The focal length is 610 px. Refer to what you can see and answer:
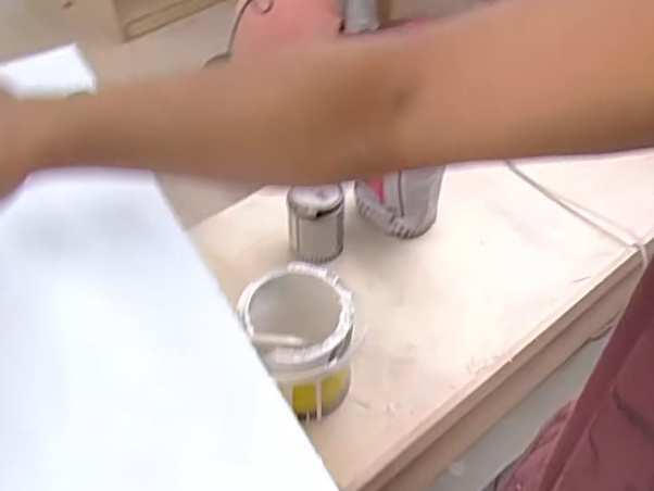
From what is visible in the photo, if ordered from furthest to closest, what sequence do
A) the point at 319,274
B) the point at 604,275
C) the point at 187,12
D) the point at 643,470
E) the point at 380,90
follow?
the point at 187,12, the point at 604,275, the point at 319,274, the point at 380,90, the point at 643,470

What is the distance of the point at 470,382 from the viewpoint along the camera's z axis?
1006mm

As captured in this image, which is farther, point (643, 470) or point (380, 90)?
point (380, 90)

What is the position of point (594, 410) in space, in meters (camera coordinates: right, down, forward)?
(0.136, 0.084, 0.308)

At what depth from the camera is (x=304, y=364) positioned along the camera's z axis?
0.80 m

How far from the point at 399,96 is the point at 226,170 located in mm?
117

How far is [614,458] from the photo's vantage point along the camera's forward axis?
28.4 centimetres

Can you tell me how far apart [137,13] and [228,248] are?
1581 millimetres

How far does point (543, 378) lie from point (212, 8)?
197.0 centimetres

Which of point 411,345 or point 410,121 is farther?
point 411,345

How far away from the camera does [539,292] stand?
118.8 centimetres

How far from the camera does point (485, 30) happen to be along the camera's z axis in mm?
293

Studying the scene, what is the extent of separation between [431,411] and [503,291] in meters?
0.34

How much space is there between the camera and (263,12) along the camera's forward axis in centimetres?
155.1

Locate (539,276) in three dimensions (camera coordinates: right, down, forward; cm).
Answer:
(42.3, 6.2, 120.7)

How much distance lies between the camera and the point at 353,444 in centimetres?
92.4

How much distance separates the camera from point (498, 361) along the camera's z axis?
1.03 m

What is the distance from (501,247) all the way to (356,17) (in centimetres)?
78.2

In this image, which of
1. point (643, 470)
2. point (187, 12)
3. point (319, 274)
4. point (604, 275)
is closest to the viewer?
point (643, 470)

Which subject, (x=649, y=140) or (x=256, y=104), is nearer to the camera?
(x=649, y=140)

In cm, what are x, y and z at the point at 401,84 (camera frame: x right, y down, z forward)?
(4.0, -8.7, 32.7)

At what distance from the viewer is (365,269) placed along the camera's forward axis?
1159 mm

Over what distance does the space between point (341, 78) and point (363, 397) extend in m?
0.74
